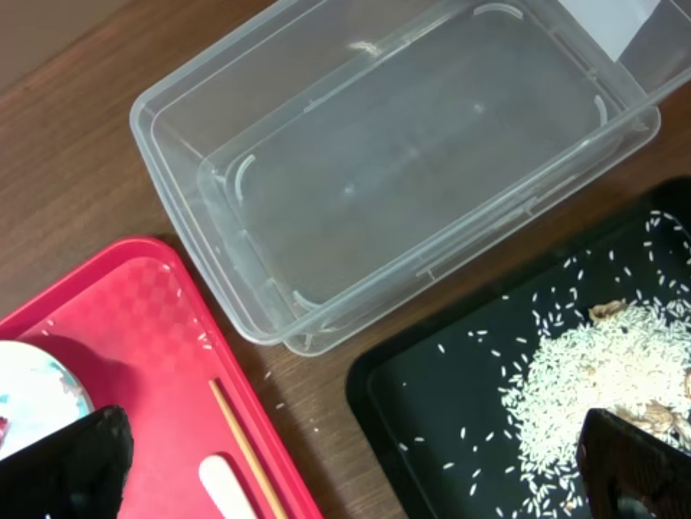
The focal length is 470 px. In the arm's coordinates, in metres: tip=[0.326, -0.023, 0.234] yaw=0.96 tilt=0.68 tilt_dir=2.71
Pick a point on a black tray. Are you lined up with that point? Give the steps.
Black tray: pixel (421, 389)
Spot straight below the gripper: (404, 390)
Offset right in the picture: about 0.012 m
Offset up in the picture: about 0.000 m
Picture right, in the arm's axes = (cos(yaw), sin(yaw)) = (cos(0.96), sin(0.96)) = (0.574, 0.819)
Picture up, in the arm's axes = (-sin(yaw), cos(yaw)) = (-0.819, 0.574)
Move = offset right * picture right + offset up * picture up = 0.012 * (0.574, 0.819) + 0.000 * (-0.819, 0.574) = (0.007, 0.010) m
Target = tip + move = (0.326, -0.023) + (0.007, 0.010) = (0.333, -0.013) m
Length of the move = sqrt(0.007^2 + 0.010^2) = 0.012 m
Lined up (within 0.02 m)? 0.012 < 0.02, so yes
